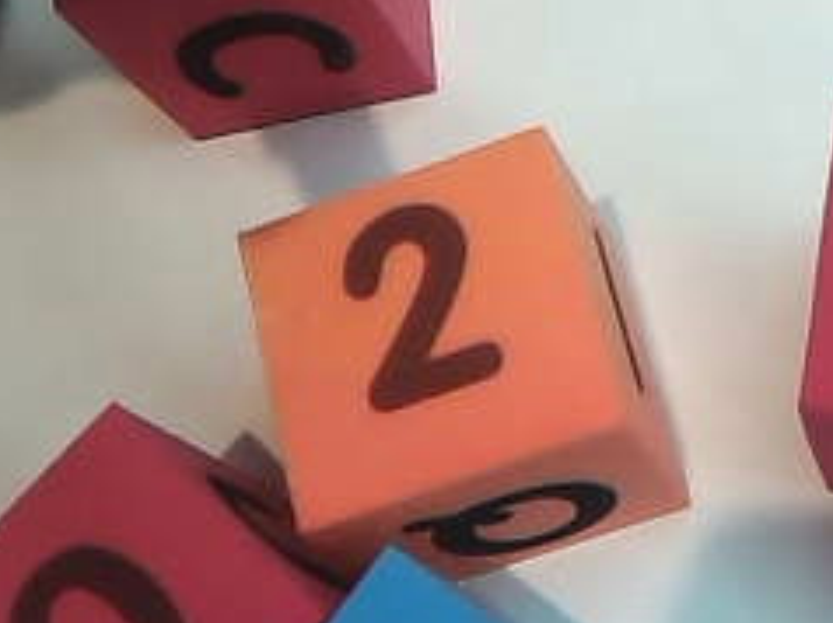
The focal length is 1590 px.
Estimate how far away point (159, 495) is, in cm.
23.5
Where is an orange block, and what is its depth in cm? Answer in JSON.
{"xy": [470, 414], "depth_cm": 22.7}
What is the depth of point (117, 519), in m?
0.236
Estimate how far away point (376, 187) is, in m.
0.243
